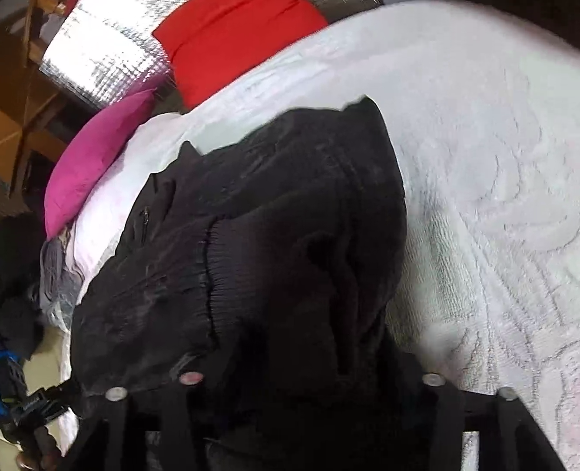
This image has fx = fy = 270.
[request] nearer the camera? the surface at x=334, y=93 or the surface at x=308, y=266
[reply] surface at x=308, y=266
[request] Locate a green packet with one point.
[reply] no green packet in view
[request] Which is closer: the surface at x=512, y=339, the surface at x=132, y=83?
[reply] surface at x=512, y=339
